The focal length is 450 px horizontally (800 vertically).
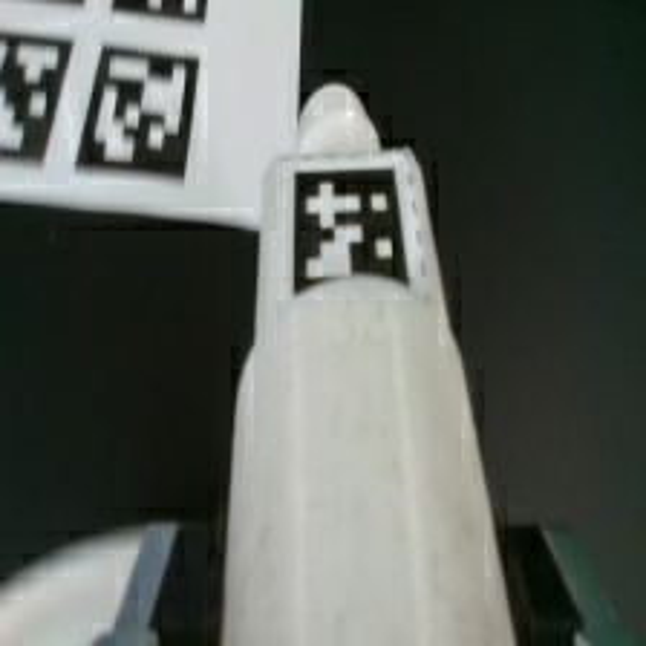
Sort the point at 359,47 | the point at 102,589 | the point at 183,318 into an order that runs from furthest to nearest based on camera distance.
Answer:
the point at 359,47 → the point at 183,318 → the point at 102,589

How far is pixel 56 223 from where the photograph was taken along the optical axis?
0.622ft

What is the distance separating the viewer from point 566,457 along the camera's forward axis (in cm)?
18.2

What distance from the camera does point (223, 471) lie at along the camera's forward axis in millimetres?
164

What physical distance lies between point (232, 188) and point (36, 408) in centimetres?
9.0

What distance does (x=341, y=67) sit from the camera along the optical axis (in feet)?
0.781

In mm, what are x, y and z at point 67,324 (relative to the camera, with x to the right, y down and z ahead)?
(-100, 1, 176)

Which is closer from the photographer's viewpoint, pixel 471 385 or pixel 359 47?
pixel 471 385

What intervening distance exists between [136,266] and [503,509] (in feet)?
0.507

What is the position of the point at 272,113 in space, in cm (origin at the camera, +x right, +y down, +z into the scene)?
(-2.7, -5.6, 22.3)

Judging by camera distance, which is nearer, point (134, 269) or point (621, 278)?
point (134, 269)

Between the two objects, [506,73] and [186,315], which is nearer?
[186,315]

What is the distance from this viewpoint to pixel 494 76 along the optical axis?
9.84 inches

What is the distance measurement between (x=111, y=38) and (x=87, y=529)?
0.456ft

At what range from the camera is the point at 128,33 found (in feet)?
0.744

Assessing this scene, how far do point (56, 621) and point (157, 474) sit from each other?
3.9cm

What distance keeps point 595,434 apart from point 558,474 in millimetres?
22

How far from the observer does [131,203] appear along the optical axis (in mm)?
197

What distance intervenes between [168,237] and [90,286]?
3.2cm

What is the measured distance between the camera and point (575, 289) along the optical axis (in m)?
0.210

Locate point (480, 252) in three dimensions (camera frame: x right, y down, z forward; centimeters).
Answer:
(7.0, -1.7, 21.1)

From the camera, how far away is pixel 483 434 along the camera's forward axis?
0.596ft

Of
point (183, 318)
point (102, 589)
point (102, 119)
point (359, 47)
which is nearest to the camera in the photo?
point (102, 589)
